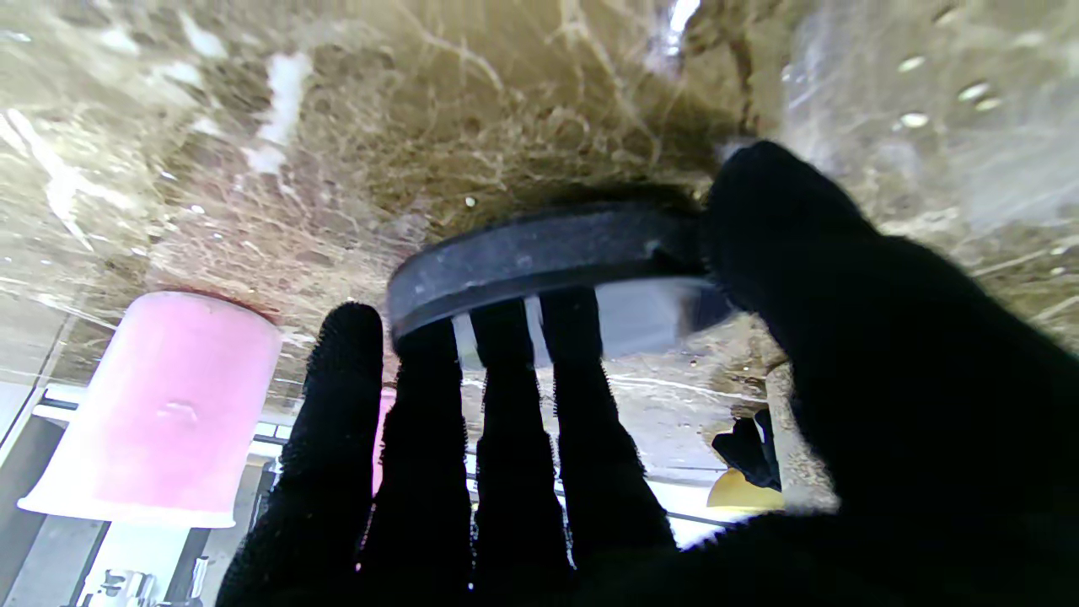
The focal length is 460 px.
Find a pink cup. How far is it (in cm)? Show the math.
Position in the image: (151, 405)
Endpoints: (123, 522), (185, 291)
Size in the image = √((185 - 123)² + (522 - 291)²) = 239 px
True size ≈ 8.0 cm
Distance from the camera = focal length × true size / size in the image = 460 × 8.0 / 239 = 15.4 cm
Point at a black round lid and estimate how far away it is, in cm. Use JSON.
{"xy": [540, 252], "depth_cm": 8.3}
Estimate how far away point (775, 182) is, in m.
0.065
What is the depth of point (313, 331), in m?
0.206
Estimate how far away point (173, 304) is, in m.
0.171
